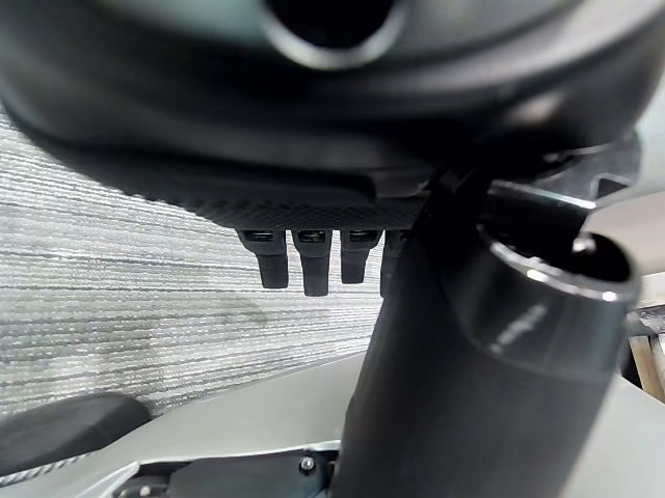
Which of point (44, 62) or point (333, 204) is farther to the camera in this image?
point (333, 204)

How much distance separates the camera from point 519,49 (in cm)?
4.3

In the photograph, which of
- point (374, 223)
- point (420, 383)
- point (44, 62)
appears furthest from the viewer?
point (374, 223)

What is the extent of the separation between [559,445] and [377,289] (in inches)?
18.15

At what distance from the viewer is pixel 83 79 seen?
4.5cm

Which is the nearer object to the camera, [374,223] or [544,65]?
[544,65]

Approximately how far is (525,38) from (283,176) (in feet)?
0.140

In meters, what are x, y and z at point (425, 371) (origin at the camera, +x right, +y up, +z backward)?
(0.016, -0.022, -0.062)

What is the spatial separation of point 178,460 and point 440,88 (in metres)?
0.157

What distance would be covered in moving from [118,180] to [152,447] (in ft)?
0.418

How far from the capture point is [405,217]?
0.261ft

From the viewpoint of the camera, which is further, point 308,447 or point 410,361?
point 308,447

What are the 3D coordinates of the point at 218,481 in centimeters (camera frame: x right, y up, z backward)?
(-4.8, -8.4, -11.7)

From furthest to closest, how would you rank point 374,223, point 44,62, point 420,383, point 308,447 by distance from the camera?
point 308,447 → point 374,223 → point 420,383 → point 44,62

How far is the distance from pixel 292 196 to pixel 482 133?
0.038m

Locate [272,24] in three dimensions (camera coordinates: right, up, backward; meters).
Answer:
(-0.010, 0.030, -0.041)

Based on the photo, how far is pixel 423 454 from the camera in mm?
65

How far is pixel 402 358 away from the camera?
0.066 meters

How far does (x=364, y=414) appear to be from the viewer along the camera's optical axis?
0.077 metres

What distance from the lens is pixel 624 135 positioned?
0.185 ft

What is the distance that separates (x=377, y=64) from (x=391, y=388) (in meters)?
0.061

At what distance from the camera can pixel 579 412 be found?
0.060 metres

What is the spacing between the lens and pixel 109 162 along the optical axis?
5.8 cm
